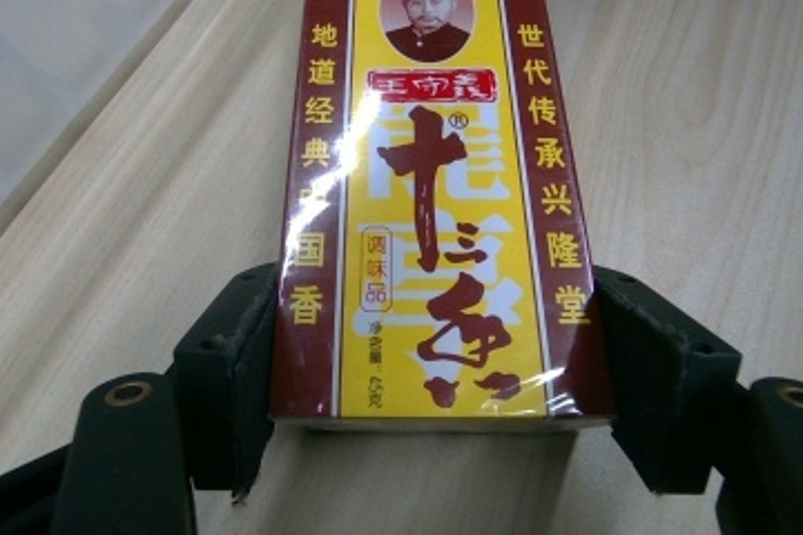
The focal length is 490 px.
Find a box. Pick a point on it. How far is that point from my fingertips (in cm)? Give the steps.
Where the fingertips would meet: at (429, 299), depth ≈ 11.4 cm
Box: at (438, 322), depth ≈ 7.6 cm
Forward = object depth − fingertip depth = 7.6 − 11.4 = -3.8 cm
Right of the fingertips ≈ -0.2 cm
Down from the fingertips ≈ 0.1 cm
Distance = √(forward² + right² + down²) = √((-3.8)² + (-0.2)² + 0.1²) = 3.8 cm
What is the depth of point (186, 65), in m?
0.139
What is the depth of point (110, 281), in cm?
11.3
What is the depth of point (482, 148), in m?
0.088
